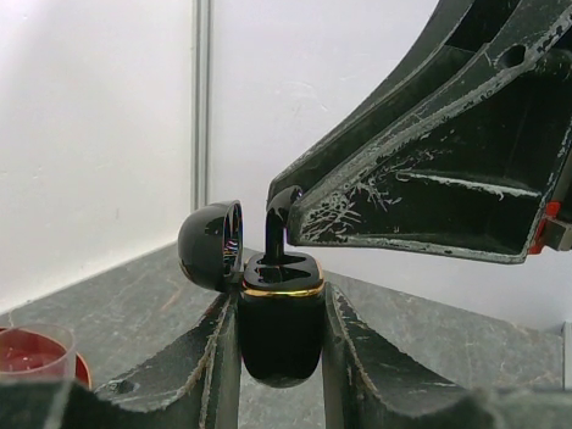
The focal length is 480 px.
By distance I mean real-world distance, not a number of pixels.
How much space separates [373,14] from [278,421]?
635mm

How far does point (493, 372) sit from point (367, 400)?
2.049 feet

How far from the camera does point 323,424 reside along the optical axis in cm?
49.7

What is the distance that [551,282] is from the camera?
74.8 cm

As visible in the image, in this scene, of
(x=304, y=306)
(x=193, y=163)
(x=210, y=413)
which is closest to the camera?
(x=210, y=413)

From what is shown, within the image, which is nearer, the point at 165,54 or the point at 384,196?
the point at 384,196

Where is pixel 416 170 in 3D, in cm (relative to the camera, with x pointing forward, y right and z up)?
(14.9, 4.1, 1.4)

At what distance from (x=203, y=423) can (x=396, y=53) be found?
79.1cm

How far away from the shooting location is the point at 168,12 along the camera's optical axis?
34.28 inches

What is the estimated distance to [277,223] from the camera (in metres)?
0.146

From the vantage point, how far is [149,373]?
0.082 m

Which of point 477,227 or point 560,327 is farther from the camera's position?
point 560,327

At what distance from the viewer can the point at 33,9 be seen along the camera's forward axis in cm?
65.7

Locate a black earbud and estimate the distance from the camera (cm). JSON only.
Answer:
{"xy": [281, 229], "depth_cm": 14.5}

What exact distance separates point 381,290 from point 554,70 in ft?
2.327

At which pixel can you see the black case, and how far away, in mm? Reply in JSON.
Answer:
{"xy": [281, 344], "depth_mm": 118}

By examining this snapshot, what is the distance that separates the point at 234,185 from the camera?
0.997 meters

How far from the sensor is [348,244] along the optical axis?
0.492 feet

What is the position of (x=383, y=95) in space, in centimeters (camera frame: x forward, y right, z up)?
(16.3, 3.3, 4.0)
